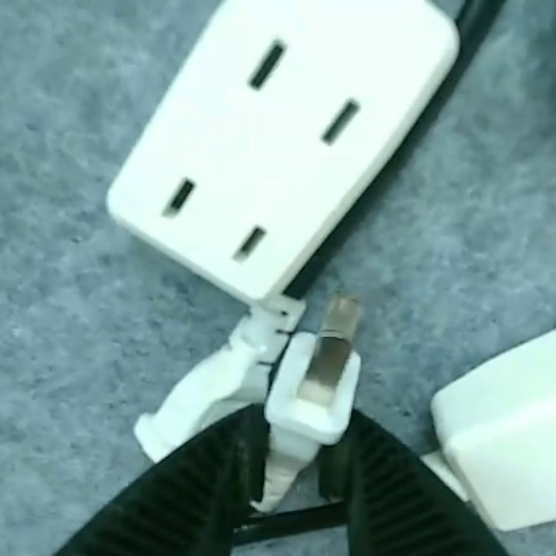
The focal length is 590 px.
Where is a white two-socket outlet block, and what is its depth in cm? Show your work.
Pixel: (284, 128)
Endpoints: (189, 55), (373, 178)
Apparent size = √((373 − 189)² + (178 − 55)²) = 221 px
Actual size ≈ 2.9 cm
Depth = focal length × actual size ÷ apparent size = 590 × 2.9 ÷ 221 = 7.7 cm
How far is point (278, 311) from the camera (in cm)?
10.7
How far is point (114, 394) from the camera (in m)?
0.12
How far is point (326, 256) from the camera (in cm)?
10.6
